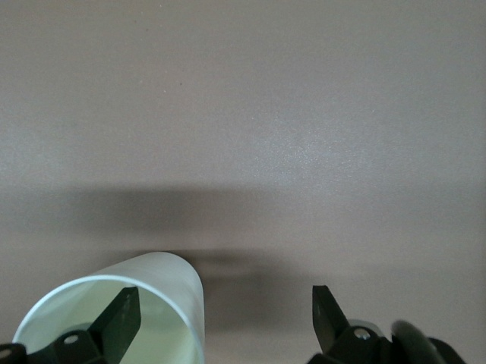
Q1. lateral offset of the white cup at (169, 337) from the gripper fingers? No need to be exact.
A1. 4 centimeters left

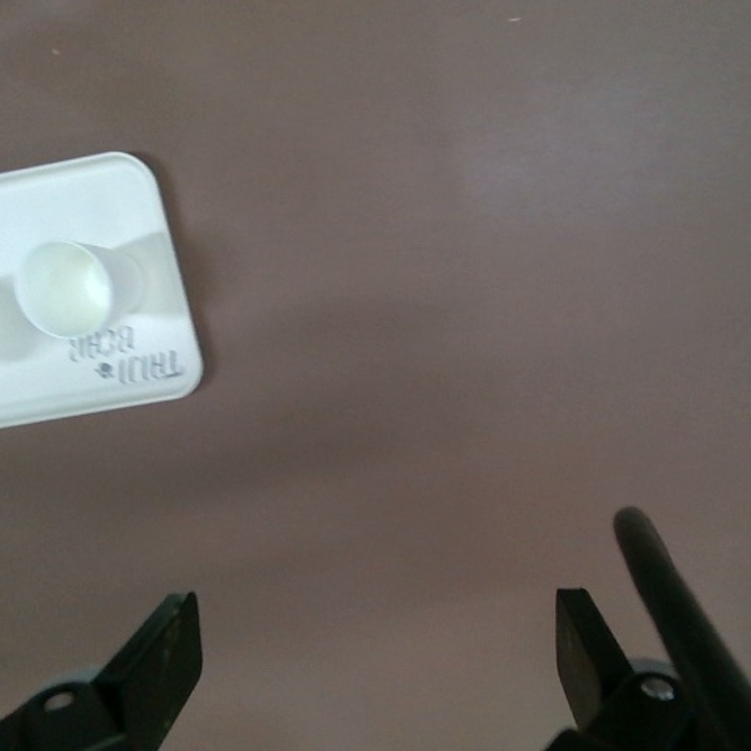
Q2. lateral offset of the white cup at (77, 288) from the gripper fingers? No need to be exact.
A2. 27 centimeters left

